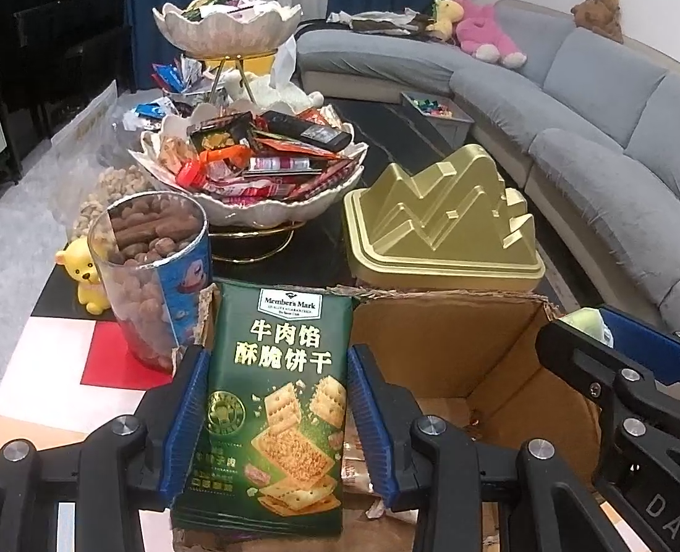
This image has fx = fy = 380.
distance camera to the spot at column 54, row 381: 0.282 m
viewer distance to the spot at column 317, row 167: 0.403 m
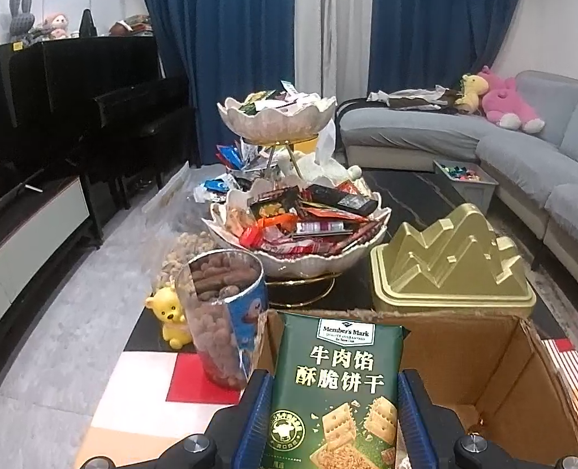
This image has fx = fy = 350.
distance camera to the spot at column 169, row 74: 2.391 m
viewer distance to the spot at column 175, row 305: 0.432 m
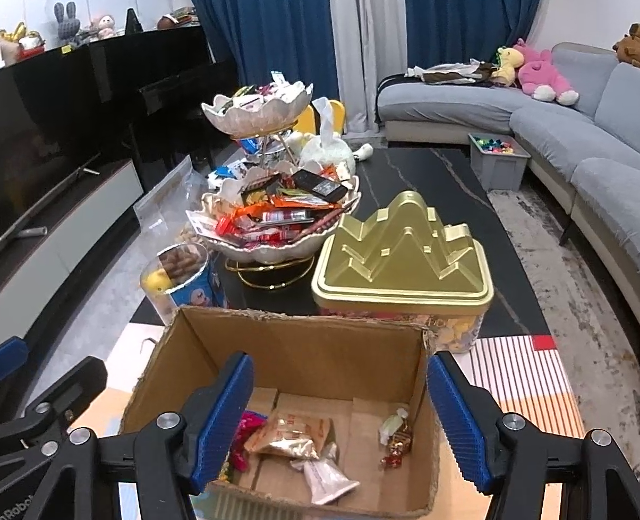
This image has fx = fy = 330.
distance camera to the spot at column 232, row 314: 0.283 m
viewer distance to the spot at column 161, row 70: 1.771 m
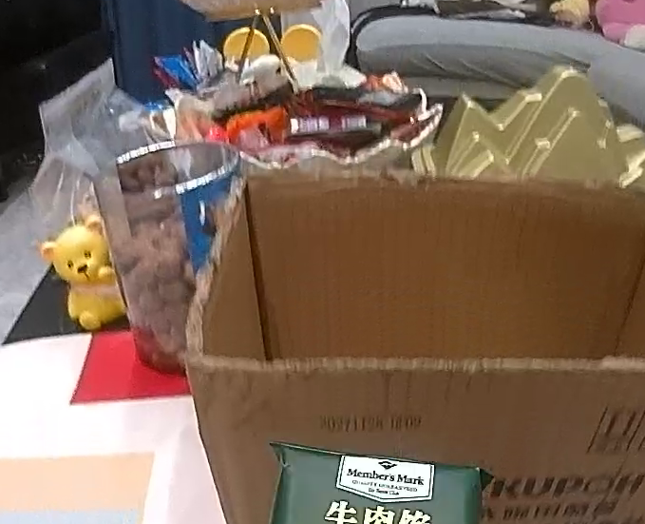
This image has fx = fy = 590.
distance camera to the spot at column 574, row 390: 0.169 m
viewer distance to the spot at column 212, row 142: 0.402 m
